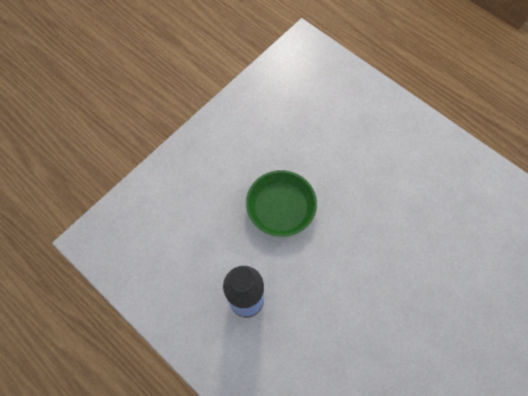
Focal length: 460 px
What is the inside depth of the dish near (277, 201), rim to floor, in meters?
about 0.02 m
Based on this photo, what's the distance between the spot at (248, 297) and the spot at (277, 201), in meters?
about 0.23 m
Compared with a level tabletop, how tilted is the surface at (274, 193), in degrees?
about 0°
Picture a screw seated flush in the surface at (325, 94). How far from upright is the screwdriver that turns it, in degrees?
about 0°
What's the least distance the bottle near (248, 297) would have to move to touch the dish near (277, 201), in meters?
about 0.08 m
